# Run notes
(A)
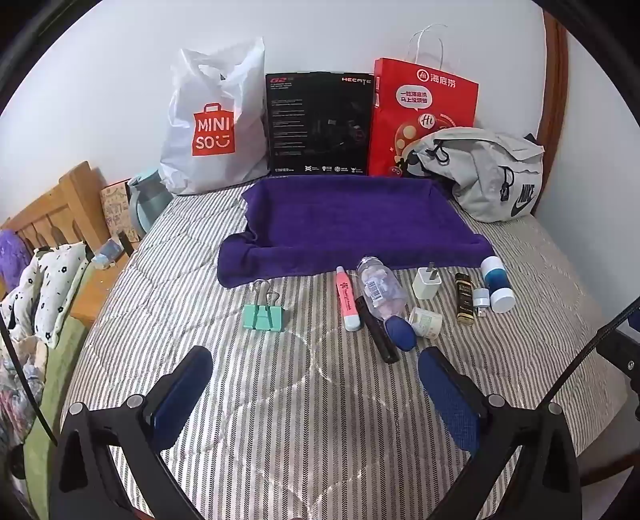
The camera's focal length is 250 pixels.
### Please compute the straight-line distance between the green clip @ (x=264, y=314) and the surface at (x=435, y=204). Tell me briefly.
That's roughly 358 millimeters.

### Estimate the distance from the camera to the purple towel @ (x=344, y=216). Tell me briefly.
About 390 millimeters.

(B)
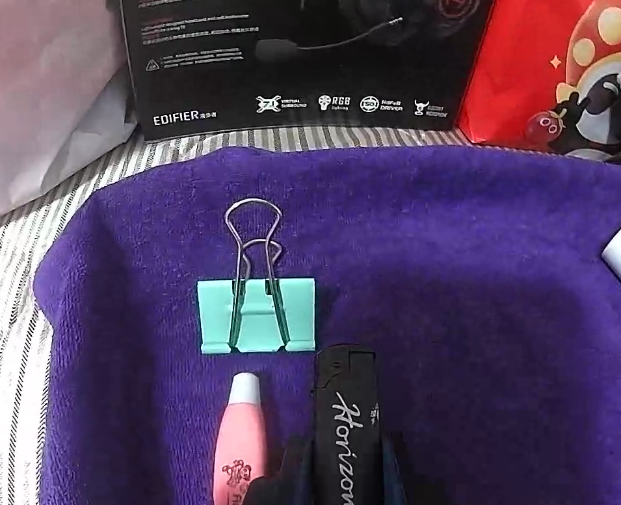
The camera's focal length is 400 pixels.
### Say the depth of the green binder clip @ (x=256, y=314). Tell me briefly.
Close to 138 millimeters.

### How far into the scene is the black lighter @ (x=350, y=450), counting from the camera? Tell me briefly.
It's roughly 105 millimeters from the lens.

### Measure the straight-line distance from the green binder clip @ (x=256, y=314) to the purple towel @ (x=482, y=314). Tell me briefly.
I'd say 95 millimeters.

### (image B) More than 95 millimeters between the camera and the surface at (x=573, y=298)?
yes

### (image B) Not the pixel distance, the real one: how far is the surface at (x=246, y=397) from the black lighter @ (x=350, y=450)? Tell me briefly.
Roughly 37 millimeters in a straight line.

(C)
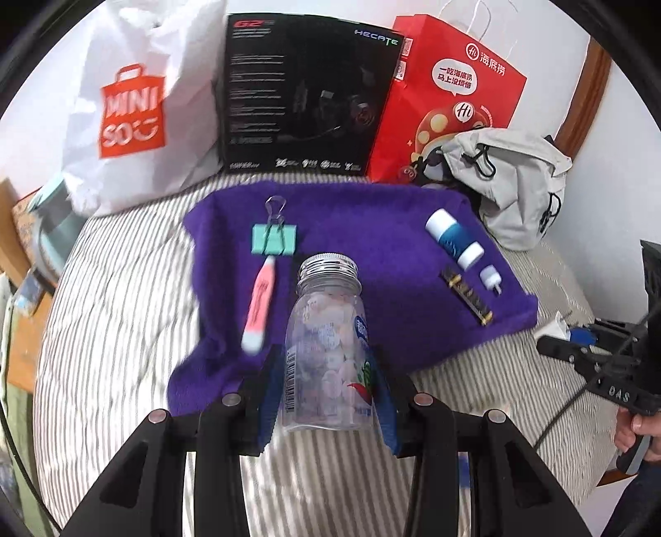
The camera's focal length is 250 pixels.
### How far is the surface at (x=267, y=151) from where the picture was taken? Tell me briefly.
305 millimeters from the camera.

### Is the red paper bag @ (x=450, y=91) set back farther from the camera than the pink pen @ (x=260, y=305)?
yes

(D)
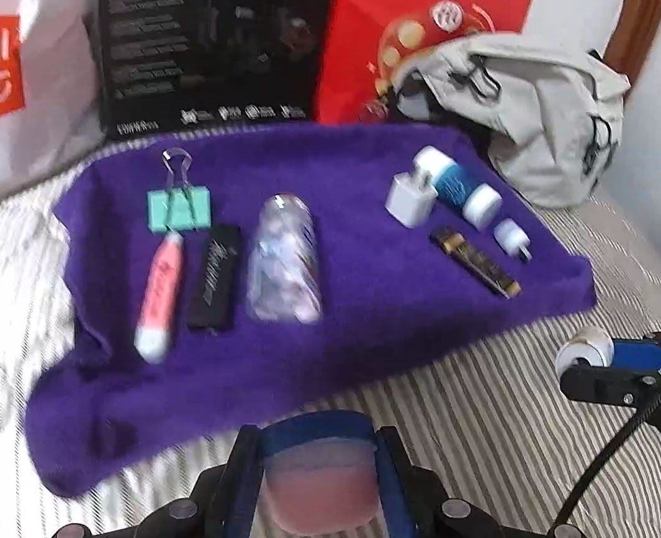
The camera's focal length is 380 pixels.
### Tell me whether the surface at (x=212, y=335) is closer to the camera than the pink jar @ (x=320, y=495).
no

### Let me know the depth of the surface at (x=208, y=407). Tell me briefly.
Around 149 millimeters.

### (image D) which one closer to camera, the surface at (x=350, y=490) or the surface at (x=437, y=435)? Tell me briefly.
The surface at (x=350, y=490) sits closer.

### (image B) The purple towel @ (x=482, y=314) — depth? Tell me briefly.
I'd say 158 millimeters.

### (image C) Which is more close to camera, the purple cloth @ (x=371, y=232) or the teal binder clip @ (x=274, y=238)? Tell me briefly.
Closer: the teal binder clip

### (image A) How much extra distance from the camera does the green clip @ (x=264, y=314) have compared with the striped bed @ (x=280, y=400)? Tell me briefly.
Depth difference is 50 millimeters.

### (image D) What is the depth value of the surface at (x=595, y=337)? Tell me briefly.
Depth: 159 millimeters.

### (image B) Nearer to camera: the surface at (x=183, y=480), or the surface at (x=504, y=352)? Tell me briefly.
The surface at (x=183, y=480) is closer to the camera.

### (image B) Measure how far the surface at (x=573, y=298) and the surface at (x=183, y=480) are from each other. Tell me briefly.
Somewhere around 191 millimeters.

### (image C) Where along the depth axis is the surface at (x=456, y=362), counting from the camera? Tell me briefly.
It's roughly 213 millimeters from the lens.

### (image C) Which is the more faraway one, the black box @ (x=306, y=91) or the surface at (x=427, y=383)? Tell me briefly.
The black box @ (x=306, y=91).

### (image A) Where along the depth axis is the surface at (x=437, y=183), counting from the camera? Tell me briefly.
Looks like 419 millimeters.

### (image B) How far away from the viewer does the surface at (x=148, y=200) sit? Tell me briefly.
Roughly 156 millimeters.

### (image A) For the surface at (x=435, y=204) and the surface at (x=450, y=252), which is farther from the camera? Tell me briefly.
I'd go with the surface at (x=435, y=204).

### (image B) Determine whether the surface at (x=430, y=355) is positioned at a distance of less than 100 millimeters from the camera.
no

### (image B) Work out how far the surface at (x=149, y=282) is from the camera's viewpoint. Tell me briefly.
Maybe 152 millimeters.

